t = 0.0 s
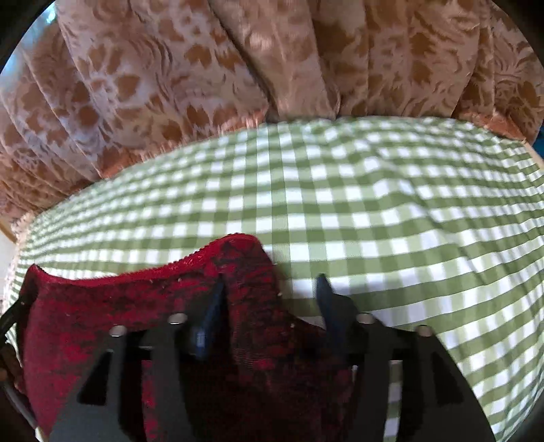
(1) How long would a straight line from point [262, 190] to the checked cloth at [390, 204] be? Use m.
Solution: 0.127
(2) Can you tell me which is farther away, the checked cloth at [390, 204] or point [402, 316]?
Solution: checked cloth at [390, 204]
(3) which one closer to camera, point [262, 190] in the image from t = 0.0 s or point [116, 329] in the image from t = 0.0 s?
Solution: point [116, 329] in the image from t = 0.0 s
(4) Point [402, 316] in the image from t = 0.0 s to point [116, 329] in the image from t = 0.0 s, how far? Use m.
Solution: 0.174
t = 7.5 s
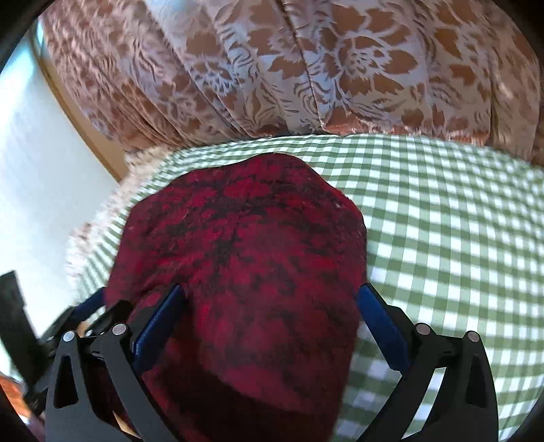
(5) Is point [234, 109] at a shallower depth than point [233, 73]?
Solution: nope
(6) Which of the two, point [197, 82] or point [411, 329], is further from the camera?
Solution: point [197, 82]
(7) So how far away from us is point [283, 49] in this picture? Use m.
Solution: 0.247
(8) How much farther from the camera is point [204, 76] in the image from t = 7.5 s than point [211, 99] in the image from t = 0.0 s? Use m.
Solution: 0.049
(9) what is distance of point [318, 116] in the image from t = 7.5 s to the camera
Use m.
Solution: 0.364
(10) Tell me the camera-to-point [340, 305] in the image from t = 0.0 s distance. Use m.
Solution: 0.090
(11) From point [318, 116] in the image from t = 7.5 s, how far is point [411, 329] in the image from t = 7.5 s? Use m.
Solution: 0.399
